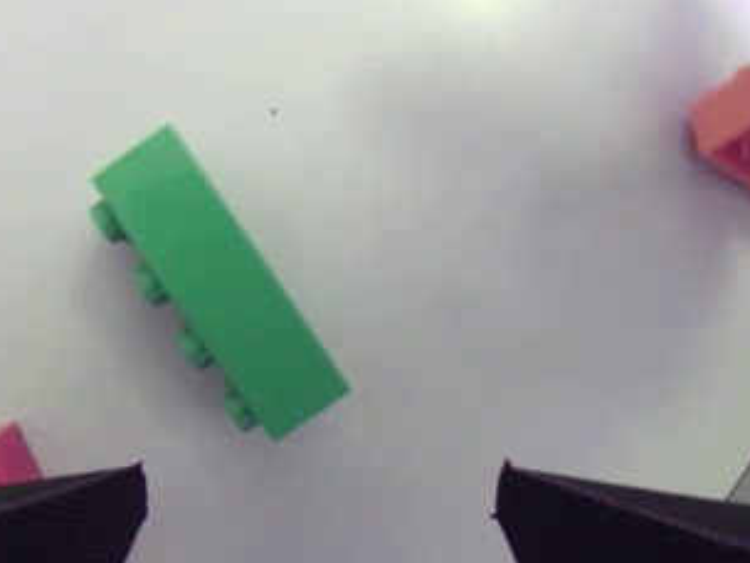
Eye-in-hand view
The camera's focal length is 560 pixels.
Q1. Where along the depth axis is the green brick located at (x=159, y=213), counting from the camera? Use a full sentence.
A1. From where the picture was taken, the green brick located at (x=159, y=213) is about 10.0 centimeters away.

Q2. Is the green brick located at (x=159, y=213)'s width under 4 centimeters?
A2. yes

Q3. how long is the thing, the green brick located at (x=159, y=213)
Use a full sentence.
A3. The length of the green brick located at (x=159, y=213) is about 6.2 centimeters.

